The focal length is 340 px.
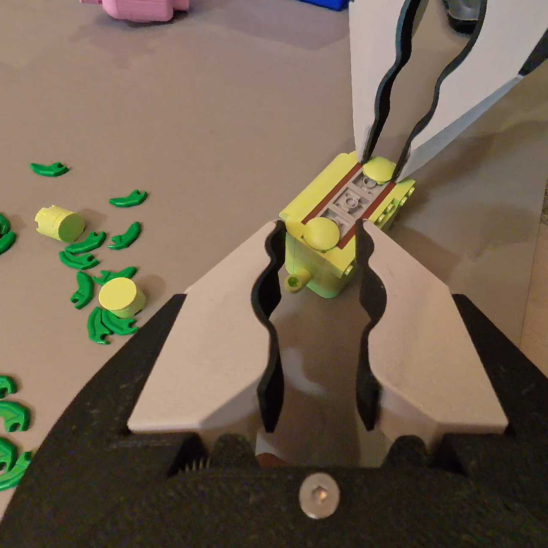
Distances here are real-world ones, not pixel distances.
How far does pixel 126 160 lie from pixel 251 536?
0.218m

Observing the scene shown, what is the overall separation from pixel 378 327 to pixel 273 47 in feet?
0.885

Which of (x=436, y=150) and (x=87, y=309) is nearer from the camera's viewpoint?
(x=436, y=150)

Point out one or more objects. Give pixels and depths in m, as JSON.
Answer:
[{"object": "tabletop", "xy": [182, 101], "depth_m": 0.243}]

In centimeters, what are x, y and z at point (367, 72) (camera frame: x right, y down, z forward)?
(3.7, -7.9, 12.7)

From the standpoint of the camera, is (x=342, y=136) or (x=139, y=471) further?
(x=342, y=136)

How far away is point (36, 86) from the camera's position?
24.9 cm

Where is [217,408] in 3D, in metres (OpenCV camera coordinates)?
(-0.010, 0.026, 0.069)

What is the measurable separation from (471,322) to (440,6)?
0.357 metres

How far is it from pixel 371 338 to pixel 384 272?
0.092 ft

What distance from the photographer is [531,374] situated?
2.61 inches

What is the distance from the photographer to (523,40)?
97 mm

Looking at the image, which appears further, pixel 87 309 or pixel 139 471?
pixel 87 309

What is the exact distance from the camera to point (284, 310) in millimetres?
177

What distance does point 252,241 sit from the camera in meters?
0.120

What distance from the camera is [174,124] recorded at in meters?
0.234

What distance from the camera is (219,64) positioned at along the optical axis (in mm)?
260

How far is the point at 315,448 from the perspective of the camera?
0.493 ft
